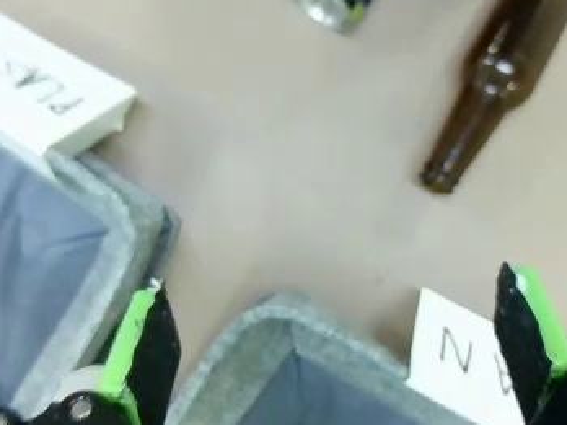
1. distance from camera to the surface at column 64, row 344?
37.2 centimetres.
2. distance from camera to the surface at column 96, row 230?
38.5 centimetres.
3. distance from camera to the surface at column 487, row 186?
40.1 centimetres.
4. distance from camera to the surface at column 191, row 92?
40.0 centimetres.
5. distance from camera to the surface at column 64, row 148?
31.3 centimetres.
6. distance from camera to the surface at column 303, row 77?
40.3 centimetres.
